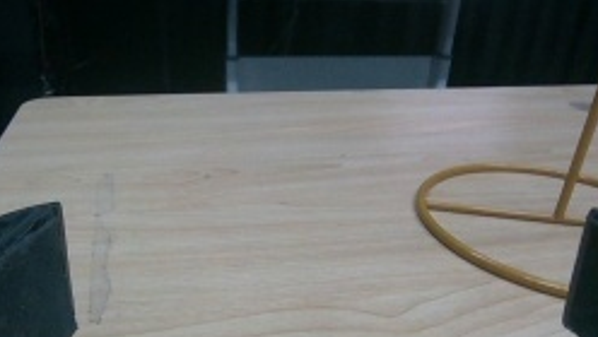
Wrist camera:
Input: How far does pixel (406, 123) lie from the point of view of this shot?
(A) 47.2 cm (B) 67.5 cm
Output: (A) 47.2 cm
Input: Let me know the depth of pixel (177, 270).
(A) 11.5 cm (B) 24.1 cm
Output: (B) 24.1 cm
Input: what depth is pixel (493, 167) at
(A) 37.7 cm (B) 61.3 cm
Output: (A) 37.7 cm
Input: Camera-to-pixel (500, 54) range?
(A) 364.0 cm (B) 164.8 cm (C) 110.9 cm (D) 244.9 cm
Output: (D) 244.9 cm
